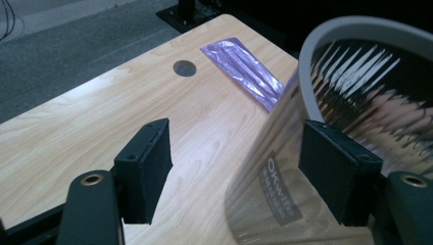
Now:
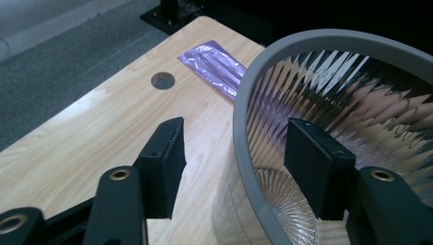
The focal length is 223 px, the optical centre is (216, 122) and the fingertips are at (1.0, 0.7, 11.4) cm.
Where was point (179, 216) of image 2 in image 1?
[191, 199]
